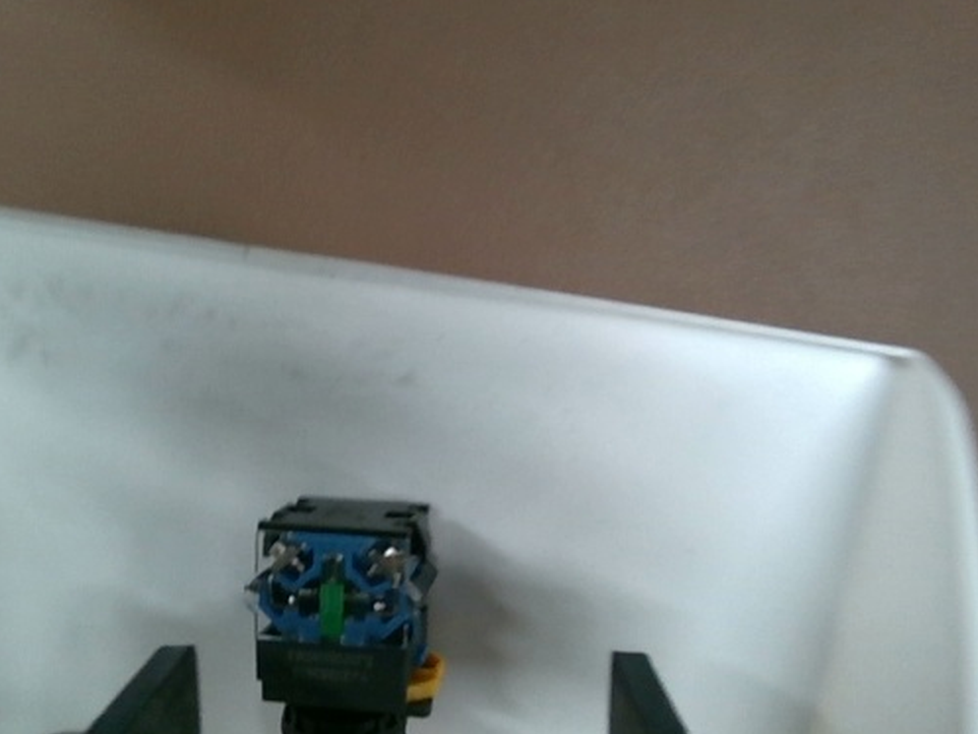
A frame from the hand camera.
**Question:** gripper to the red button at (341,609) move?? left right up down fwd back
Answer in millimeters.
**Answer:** left by 14 millimeters, up by 15 millimeters and back by 1 millimeter

